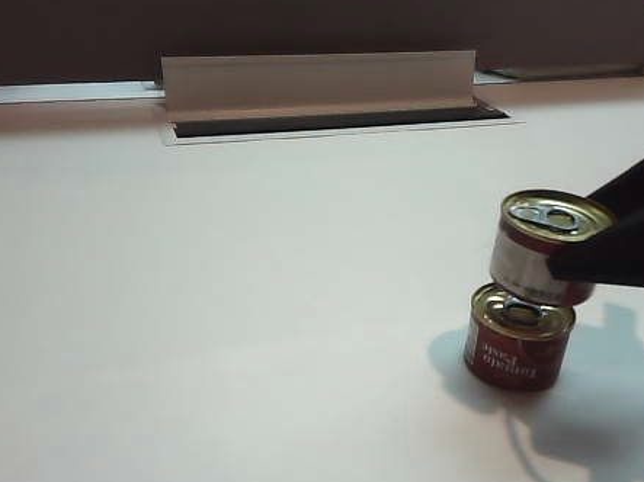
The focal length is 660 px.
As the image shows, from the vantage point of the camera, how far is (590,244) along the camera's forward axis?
0.948 feet

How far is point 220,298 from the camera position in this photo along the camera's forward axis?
0.41 meters

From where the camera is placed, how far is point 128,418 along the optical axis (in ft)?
1.04

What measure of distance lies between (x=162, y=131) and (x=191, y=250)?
9.90 inches

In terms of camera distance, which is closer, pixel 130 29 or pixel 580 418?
pixel 580 418

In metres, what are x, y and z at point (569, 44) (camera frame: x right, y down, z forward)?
(0.323, -0.257, 0.871)

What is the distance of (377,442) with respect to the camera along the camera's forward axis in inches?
12.07

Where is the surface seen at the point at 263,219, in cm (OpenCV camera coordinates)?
(-4.5, -1.6, 51.1)

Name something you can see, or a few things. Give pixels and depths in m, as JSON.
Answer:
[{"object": "held can", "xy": [541, 246], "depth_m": 0.302}, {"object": "standing can", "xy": [515, 347], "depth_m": 0.326}]

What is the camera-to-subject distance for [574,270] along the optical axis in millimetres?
294

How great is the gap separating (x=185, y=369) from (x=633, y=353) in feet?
0.83

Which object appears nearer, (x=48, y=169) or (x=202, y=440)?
(x=202, y=440)

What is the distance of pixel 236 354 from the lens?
36.3 centimetres

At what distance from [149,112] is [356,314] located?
0.43 metres

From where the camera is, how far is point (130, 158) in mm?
612

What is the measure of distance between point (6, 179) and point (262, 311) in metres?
0.29

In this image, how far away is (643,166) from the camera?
0.32 meters

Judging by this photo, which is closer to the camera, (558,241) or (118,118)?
(558,241)
